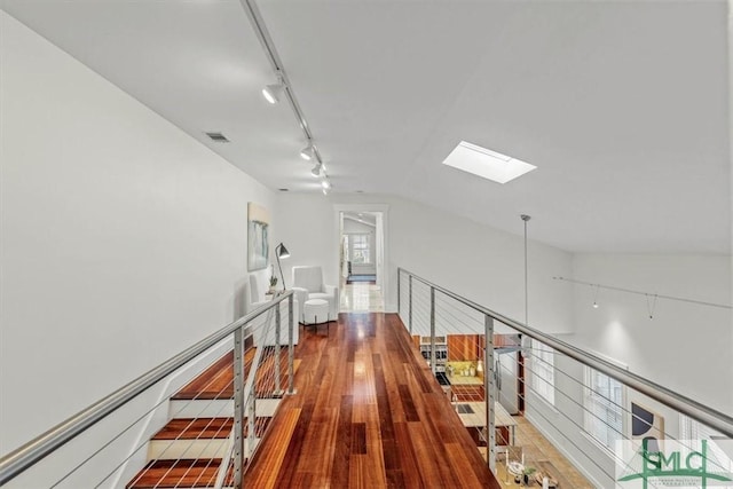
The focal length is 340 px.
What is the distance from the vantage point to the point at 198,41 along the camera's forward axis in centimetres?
178

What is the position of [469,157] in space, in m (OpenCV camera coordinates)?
(1.21, -1.03, 4.07)

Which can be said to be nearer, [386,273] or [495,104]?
[495,104]

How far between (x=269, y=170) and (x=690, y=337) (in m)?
5.65

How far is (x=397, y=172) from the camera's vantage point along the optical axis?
481 centimetres

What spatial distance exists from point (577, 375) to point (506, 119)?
21.0 ft

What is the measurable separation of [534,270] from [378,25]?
6.30 meters

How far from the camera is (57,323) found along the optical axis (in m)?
1.92

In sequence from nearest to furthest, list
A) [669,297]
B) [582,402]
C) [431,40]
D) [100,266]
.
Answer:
[431,40], [100,266], [669,297], [582,402]

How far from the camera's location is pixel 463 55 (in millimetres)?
1887

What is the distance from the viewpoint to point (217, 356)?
4238mm

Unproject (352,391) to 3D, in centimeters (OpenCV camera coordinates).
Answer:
(-13, 131, 308)

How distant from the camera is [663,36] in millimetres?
1451

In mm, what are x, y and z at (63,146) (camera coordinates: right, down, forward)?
(-1727, -562, 1960)

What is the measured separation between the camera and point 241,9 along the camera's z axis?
5.08 feet

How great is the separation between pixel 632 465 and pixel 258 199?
6.83 metres

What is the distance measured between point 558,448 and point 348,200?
19.6 ft

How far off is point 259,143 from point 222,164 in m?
0.92

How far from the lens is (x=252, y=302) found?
4793mm

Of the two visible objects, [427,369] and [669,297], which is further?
[669,297]

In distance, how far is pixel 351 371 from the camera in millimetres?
3559

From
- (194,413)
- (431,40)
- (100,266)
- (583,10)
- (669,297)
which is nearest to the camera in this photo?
(583,10)

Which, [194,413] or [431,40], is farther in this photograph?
[194,413]
